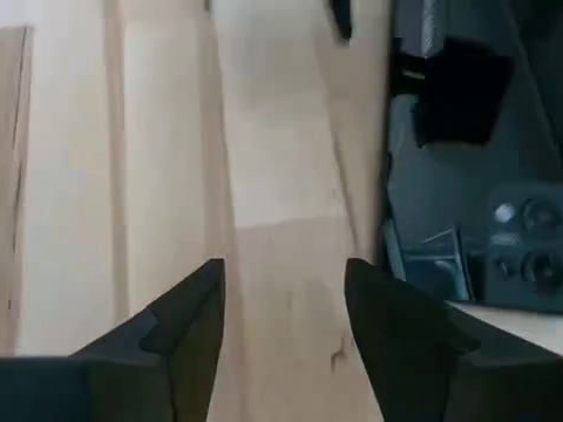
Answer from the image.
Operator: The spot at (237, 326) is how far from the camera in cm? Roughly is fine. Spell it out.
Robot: fourteen centimetres
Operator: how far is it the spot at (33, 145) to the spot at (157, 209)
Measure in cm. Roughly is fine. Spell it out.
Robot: six centimetres
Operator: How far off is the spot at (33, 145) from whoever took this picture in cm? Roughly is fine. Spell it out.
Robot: fifteen centimetres
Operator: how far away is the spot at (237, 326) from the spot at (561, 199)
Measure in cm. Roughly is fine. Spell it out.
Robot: thirteen centimetres
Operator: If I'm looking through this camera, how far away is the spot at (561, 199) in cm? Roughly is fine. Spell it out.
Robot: fourteen centimetres
